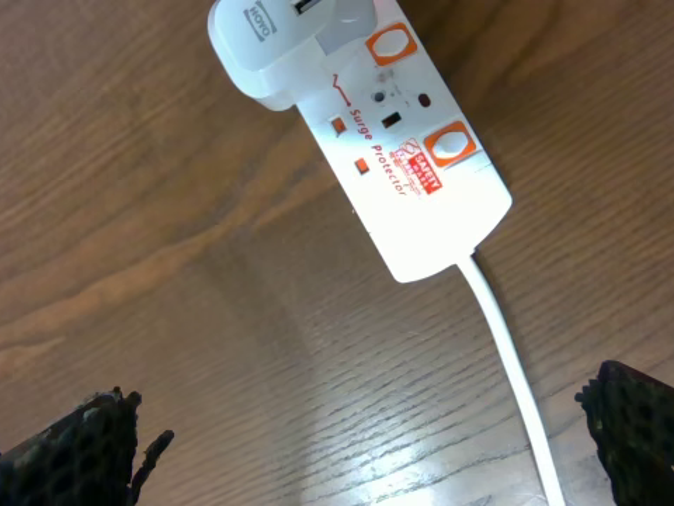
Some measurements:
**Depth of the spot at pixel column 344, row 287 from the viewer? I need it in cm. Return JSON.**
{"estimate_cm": 24.2}

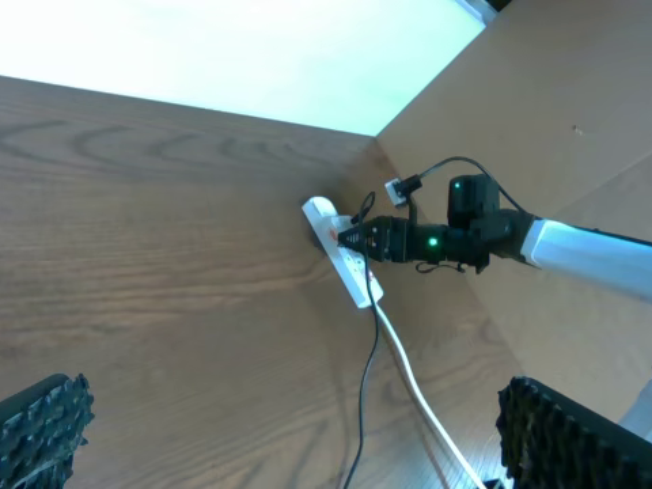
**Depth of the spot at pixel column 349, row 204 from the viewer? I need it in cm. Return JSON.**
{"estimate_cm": 89.0}

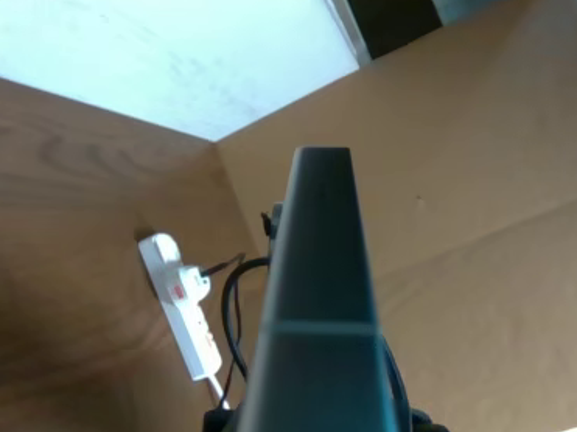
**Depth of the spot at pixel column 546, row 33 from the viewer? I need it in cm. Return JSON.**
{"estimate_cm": 91.2}

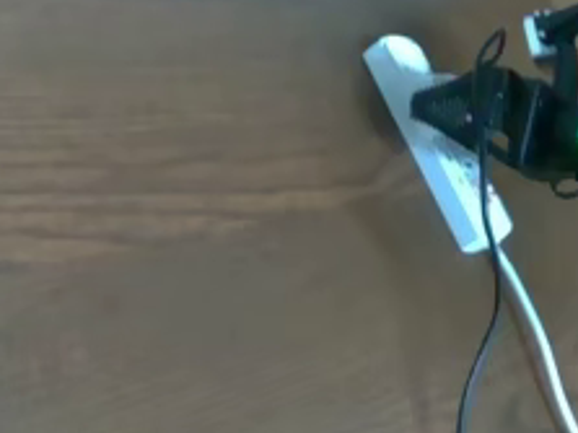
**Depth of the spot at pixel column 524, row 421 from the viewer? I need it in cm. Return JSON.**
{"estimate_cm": 66.6}

